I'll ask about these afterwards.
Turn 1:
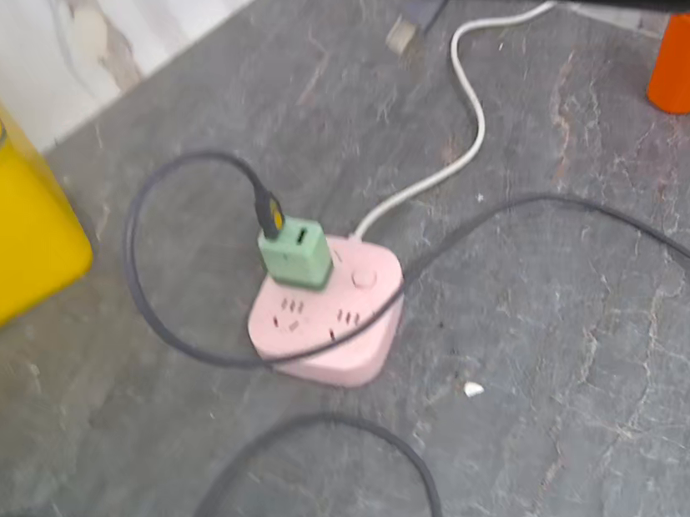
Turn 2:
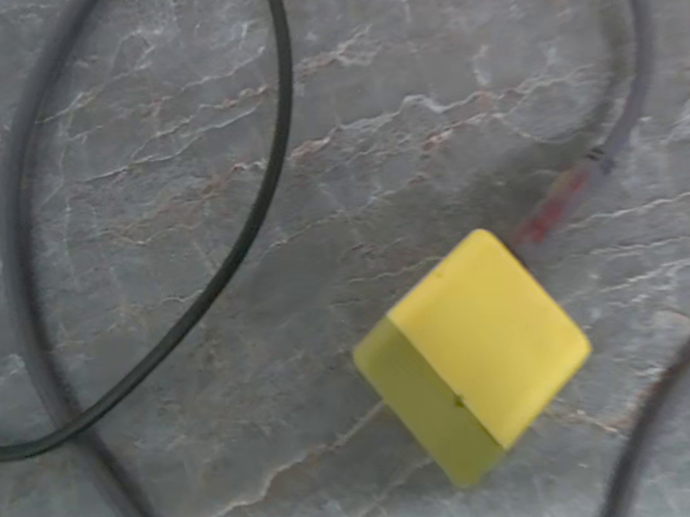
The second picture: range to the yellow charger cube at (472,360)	5.0 inches
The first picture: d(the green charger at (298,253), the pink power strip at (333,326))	2.1 inches
